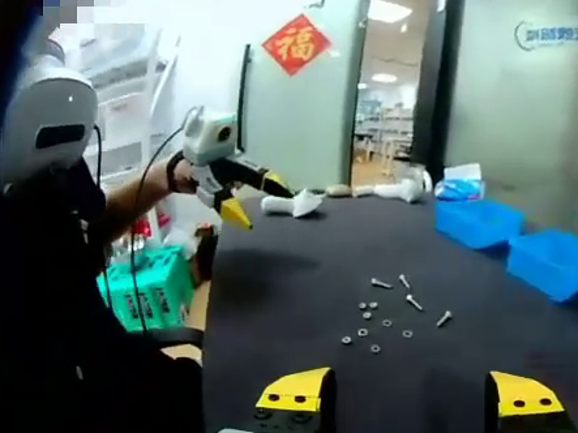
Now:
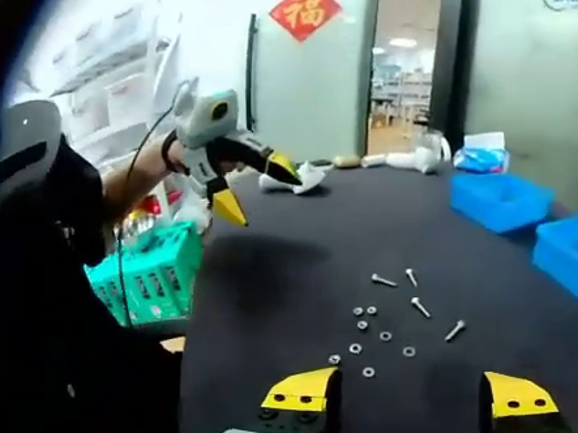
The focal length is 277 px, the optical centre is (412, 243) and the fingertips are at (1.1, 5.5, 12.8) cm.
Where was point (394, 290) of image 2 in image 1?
[390, 291]
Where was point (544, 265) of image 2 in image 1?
[517, 271]
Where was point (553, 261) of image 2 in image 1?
[525, 266]
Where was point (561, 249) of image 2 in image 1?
[531, 255]
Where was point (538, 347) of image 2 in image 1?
[517, 336]
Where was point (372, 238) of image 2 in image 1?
[367, 252]
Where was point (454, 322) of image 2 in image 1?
[443, 312]
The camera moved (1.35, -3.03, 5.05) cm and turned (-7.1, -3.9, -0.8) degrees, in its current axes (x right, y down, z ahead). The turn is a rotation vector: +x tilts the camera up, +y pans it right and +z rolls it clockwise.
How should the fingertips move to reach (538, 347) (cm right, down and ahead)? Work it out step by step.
Match in image 1: (517, 336)
Lens distortion: too large to triangulate
Estimated depth ≈ 22.5 cm
Right of the camera ≈ 11.7 cm
Down from the camera ≈ 9.6 cm
From the fingertips = (right, down, depth) − fingertips = (11.7, 9.6, 22.5) − (1.1, 5.5, 12.8) = (10.6, 4.1, 9.7) cm
Would closing now pinch that exact spot? no
